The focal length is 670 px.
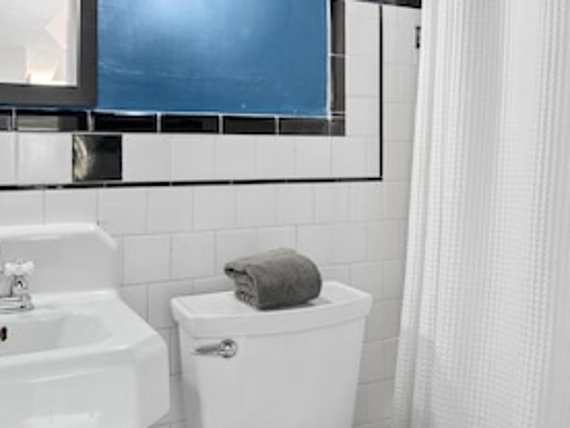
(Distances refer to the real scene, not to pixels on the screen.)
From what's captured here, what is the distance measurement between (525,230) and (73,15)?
118 centimetres

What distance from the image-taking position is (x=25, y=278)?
1570mm

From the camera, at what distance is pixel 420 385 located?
182 centimetres

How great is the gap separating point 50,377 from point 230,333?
483mm

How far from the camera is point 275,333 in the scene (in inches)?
62.4

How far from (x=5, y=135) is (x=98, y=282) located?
402mm

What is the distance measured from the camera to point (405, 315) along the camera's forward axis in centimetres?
189

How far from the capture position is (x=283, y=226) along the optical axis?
190cm

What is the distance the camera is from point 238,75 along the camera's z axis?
1814mm

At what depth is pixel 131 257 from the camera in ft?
5.61

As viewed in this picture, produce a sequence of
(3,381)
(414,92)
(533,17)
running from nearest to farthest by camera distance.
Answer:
1. (3,381)
2. (533,17)
3. (414,92)

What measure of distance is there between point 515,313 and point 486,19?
28.9 inches

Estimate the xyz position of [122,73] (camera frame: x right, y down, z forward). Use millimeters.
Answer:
(-403, -353, 1674)

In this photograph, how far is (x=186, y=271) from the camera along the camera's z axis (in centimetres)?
178

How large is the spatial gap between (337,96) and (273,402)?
34.7 inches

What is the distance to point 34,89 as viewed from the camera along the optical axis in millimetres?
1579

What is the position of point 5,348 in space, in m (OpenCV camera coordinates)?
(-0.59, 0.28, 1.48)

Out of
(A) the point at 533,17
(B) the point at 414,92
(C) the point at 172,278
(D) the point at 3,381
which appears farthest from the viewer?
(B) the point at 414,92

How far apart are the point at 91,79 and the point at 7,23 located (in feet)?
0.73

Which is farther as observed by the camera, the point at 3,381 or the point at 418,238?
the point at 418,238

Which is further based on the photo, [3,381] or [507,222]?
[507,222]

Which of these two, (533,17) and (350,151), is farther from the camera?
(350,151)

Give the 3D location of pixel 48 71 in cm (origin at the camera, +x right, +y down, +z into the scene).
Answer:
(-56, -34, 159)
